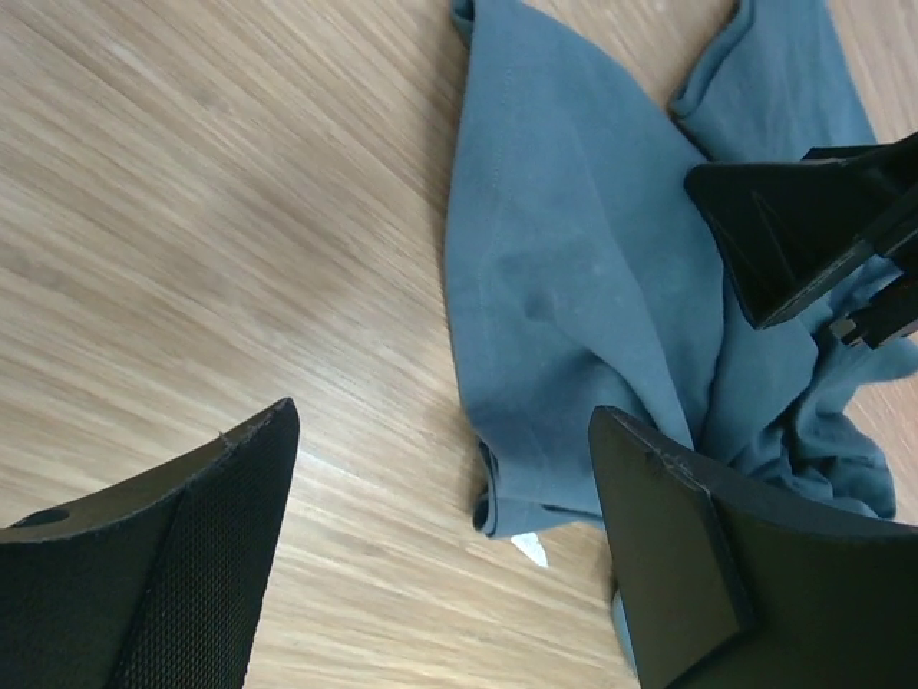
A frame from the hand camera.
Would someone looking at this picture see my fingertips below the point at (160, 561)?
No.
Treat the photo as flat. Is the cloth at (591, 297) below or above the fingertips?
In the photo, the cloth at (591, 297) is above the fingertips.
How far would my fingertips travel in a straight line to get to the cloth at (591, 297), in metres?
Around 0.115 m to the cloth at (591, 297).
